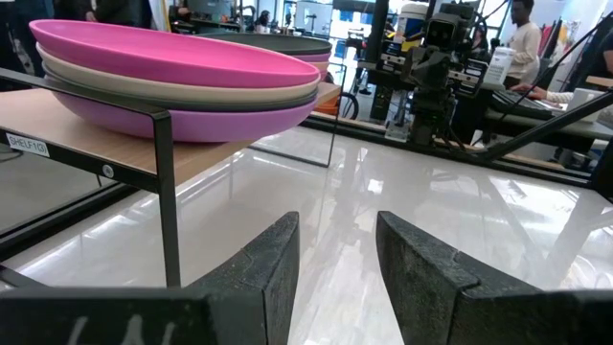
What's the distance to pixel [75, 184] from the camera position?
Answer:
Its depth is about 412 mm.
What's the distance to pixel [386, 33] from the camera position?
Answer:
1108 mm or so.
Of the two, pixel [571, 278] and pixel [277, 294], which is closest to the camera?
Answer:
Pixel [277, 294], I think.
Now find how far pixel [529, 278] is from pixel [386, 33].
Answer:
About 976 mm apart.
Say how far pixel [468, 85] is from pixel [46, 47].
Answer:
Just about 564 mm.
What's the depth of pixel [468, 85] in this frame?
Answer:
534 mm or so.
